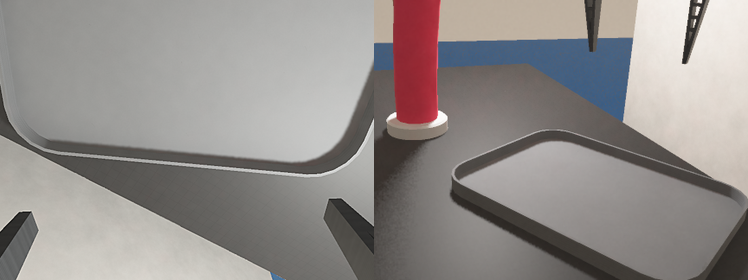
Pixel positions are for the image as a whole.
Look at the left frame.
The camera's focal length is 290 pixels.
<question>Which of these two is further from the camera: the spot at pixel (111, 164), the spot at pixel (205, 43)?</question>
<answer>The spot at pixel (111, 164)</answer>
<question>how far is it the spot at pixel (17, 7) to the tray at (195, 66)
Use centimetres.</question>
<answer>14.5 cm</answer>
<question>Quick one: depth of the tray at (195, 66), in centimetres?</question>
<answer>23.9 cm</answer>
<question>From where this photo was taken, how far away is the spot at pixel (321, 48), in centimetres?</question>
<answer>23.5 cm</answer>
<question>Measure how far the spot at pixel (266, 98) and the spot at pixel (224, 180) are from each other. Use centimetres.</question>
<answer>9.3 cm</answer>
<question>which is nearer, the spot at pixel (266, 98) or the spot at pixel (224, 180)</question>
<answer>The spot at pixel (266, 98)</answer>
